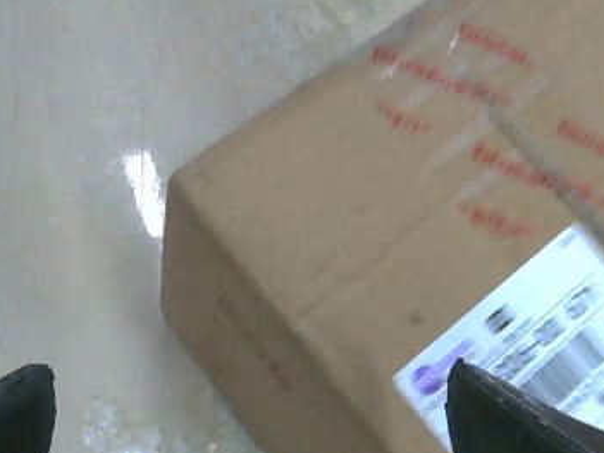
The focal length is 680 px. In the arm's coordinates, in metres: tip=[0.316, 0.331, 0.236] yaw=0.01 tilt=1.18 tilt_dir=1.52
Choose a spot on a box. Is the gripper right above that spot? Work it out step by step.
Box: at (537, 143)
Going straight down, the gripper lands at: (184, 451)
Error right in the image ≈ 0.094 m
Error up in the image ≈ 0.080 m
Image right, in the arm's axes = (cos(yaw), sin(yaw)) = (cos(0.01), sin(0.01)) = (1.000, 0.010)
Image up, in the arm's axes = (-sin(yaw), cos(yaw)) = (-0.010, 1.000)
Move = error right * image right + error up * image up = 0.094 * (1.000, 0.010) + 0.080 * (-0.010, 1.000) = (0.093, 0.081) m
Goal = tip + move = (0.316, 0.331) + (0.093, 0.081) = (0.409, 0.412) m
Distance to move = sqrt(0.093^2 + 0.081^2) = 0.123 m
Lined up (within 0.02 m)? 0.123 >= 0.02, so no
